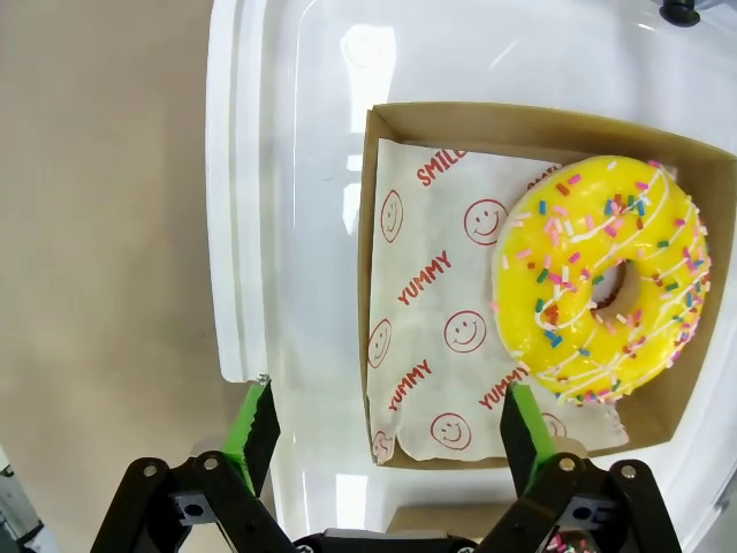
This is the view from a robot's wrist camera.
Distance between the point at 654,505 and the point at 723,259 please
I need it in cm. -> About 10.8 cm apart.
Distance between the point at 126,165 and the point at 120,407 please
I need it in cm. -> About 13.4 cm apart.
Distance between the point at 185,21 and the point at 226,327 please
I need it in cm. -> About 12.9 cm apart.
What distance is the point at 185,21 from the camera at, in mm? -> The depth is 138 mm.
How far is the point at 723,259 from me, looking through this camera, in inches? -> Maybe 4.8 in.
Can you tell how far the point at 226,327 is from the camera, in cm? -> Maybe 14.9 cm.
